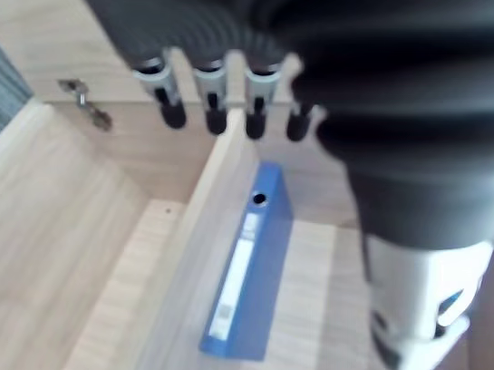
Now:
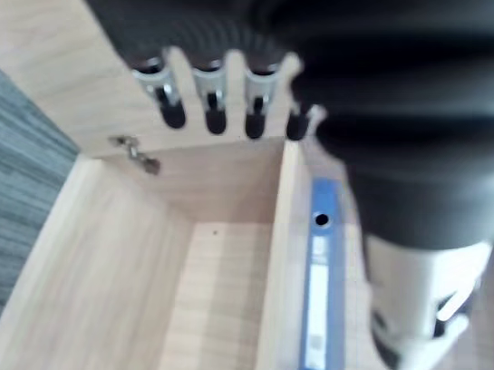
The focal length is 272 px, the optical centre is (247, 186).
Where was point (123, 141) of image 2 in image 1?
[74, 86]
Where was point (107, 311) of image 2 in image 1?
[29, 263]
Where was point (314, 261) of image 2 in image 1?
[243, 236]
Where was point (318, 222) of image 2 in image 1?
[255, 201]
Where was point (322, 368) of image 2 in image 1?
[224, 338]
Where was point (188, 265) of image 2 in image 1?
[134, 238]
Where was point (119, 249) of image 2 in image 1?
[55, 202]
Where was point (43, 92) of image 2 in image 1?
out of view
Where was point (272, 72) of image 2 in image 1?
on the gripper
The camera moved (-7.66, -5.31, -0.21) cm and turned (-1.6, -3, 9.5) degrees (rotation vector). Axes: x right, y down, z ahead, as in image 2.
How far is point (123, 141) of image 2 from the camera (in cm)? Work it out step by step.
Same point in image 1: (74, 86)
Lens distortion: small
Corrected for the turn = (74, 86) rotated by (1.6, 3, -9.5) degrees = (78, 109)
Parallax in x = 78 - 123 = -45 px
Pixels from centre = 78 - 247 = -169 px
Depth = (focal length * move right - pixels from centre * move ahead) / parallax = (272 * (-7.66) - (-169) * (-0.21)) / (-45) = (-2083.52 - 35.49) / (-45) = -2119.01 / (-45) = 47.1 cm
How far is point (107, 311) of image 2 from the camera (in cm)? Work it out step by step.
Same point in image 1: (29, 263)
Lens distortion: small
Corrected for the turn = (29, 263) rotated by (1.6, 3, -9.5) degrees = (67, 284)
Parallax in x = 67 - 107 = -40 px
Pixels from centre = 67 - 247 = -180 px
Depth = (focal length * move right - pixels from centre * move ahead) / parallax = (272 * (-7.66) - (-180) * (-0.21)) / (-40) = (-2083.52 - 37.8) / (-40) = -2121.32 / (-40) = 53.0 cm
